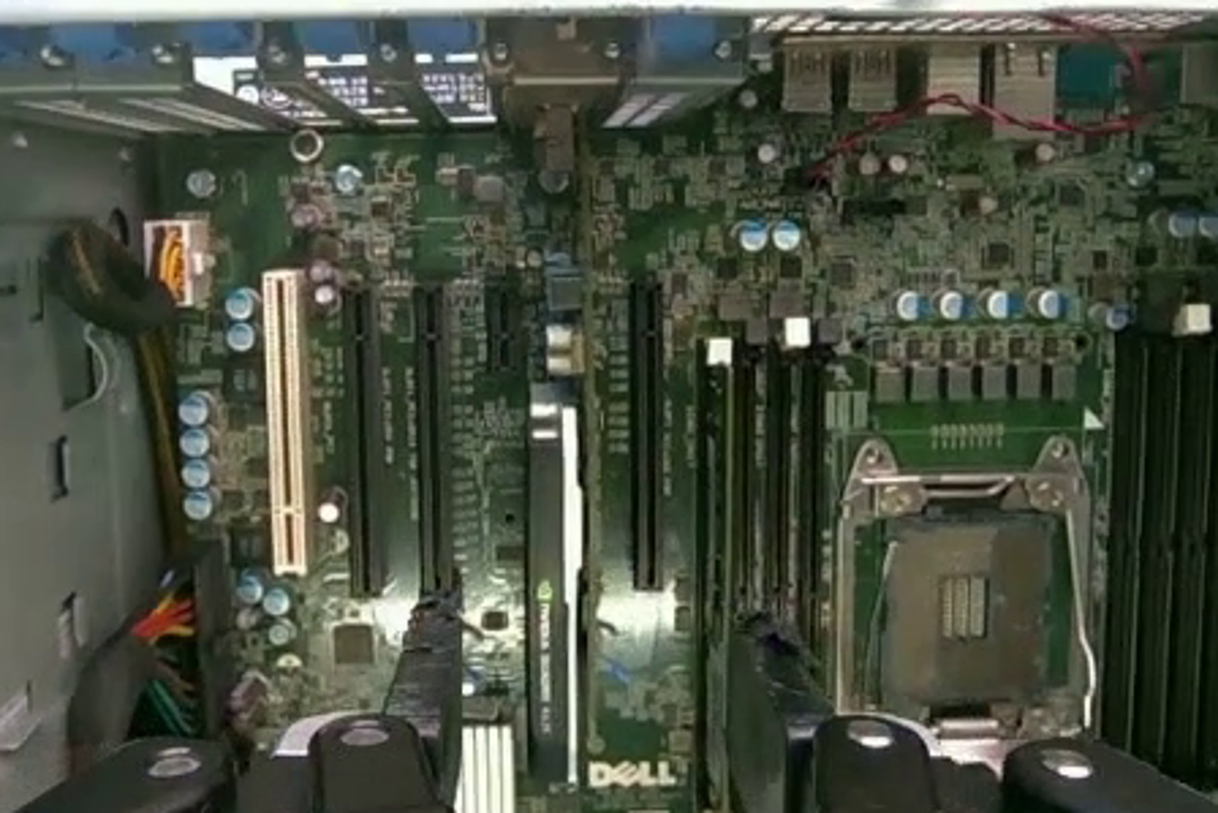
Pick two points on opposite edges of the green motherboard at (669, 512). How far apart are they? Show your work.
Physical size ~ 26.2 cm
Opposite edges: (228, 553), (1111, 473)
Size in the image = sqrt((1111 - 228)**2 + (553 - 473)**2) = 887 px
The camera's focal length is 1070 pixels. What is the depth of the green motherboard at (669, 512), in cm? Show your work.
Distance from the camera = focal length * physical size / size in the image = 1070 * 26.2 / 887 = 31.6 cm
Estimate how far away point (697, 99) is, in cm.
22.2
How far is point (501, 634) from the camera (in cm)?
31.7
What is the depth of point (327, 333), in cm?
30.8
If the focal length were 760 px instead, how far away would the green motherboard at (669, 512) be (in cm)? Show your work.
Distance from the camera = focal length * physical size / size in the image = 760 * 26.2 / 887 = 22.4 cm
